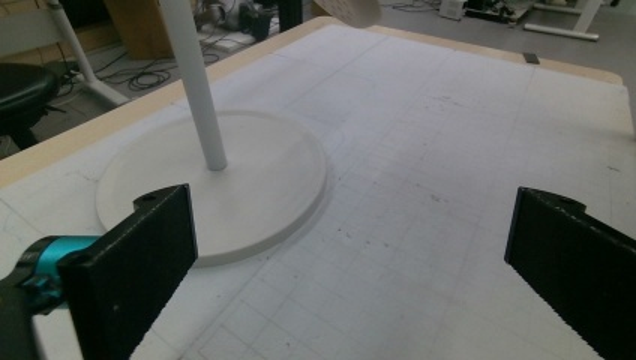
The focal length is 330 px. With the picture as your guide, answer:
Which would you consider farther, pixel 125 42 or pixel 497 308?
pixel 125 42

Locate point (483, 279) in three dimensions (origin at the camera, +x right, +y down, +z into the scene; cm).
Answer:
(12.0, 7.3, 23.6)

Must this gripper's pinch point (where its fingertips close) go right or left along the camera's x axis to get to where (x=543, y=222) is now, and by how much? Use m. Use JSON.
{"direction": "right", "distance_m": 0.038}

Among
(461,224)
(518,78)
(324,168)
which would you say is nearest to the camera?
(461,224)

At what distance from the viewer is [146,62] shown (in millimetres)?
2090

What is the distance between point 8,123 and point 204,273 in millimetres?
1018

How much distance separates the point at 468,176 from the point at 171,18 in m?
0.287

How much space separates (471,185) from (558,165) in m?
0.106

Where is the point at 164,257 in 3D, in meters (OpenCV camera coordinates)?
(-0.038, 0.019, 0.079)

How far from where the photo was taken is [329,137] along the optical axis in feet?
1.208

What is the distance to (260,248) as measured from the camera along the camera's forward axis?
250 millimetres

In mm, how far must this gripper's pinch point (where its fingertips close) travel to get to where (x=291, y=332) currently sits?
132

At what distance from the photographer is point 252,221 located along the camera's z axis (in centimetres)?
26.2

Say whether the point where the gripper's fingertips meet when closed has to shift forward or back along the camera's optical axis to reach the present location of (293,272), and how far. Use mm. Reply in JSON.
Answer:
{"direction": "forward", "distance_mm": 126}

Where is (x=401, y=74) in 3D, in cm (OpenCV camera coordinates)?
(12.6, -16.0, 49.2)

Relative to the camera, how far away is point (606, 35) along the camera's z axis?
2.550 meters

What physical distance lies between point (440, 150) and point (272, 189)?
7.36 inches

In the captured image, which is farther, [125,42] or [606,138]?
[125,42]

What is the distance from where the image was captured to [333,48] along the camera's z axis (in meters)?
0.570

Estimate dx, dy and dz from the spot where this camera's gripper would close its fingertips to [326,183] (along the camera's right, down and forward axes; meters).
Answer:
(-0.002, -0.004, 0.192)

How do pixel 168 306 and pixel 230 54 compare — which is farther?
pixel 230 54

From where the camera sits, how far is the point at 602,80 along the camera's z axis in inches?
19.42

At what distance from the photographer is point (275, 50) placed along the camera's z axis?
1.858ft

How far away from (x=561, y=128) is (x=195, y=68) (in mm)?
409

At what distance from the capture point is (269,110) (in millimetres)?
411

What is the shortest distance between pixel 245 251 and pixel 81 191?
182mm

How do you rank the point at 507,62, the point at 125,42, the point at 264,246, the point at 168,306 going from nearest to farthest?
the point at 168,306, the point at 264,246, the point at 507,62, the point at 125,42
